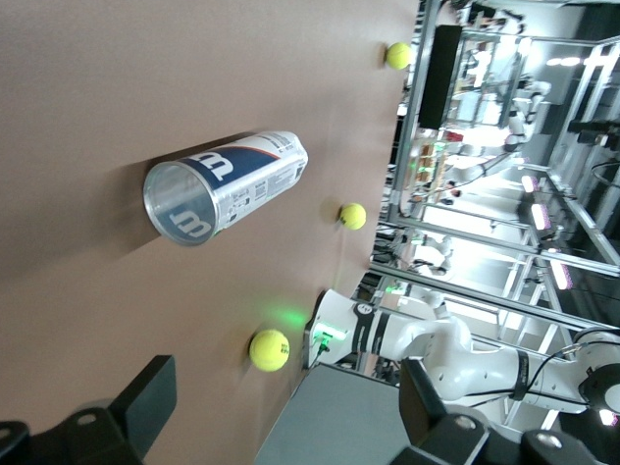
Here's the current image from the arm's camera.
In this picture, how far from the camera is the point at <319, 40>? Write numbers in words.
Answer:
twenty-four inches
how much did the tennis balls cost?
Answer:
i can't tell what the tennis balls cost from a photo.
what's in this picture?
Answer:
a sideways view from a robot gripper shows a clear and blue cylindrical container and three yellow-green balls on a tan tabletop, with a white robot arm and metal framing in a lab-like space behind.
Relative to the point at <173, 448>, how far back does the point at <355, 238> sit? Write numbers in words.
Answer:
thirty-one inches
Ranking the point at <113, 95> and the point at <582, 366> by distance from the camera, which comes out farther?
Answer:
the point at <582, 366>
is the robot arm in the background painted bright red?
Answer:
no, the robot arm is mostly white, with some black parts.
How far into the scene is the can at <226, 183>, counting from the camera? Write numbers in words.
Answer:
thirteen inches
